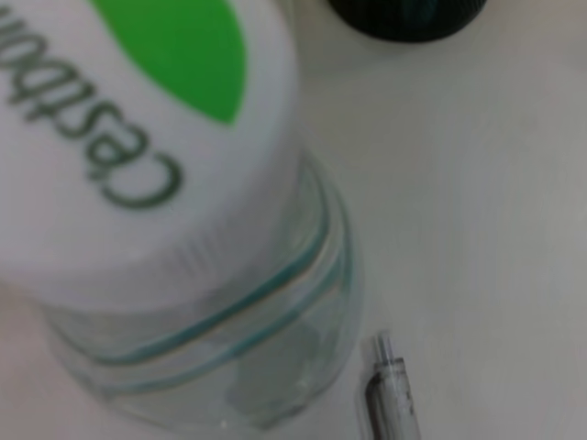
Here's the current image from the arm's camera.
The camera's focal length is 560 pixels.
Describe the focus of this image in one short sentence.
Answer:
The image is soft and somewhat blurry, especially on the nearby white cap.
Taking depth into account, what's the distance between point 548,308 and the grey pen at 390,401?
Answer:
approx. 7.2 centimeters
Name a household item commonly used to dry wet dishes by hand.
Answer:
A dish towel
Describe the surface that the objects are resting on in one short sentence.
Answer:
The objects are on a plain, smooth, whitish surface.
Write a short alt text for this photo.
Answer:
White-capped clear bottle beside a pen
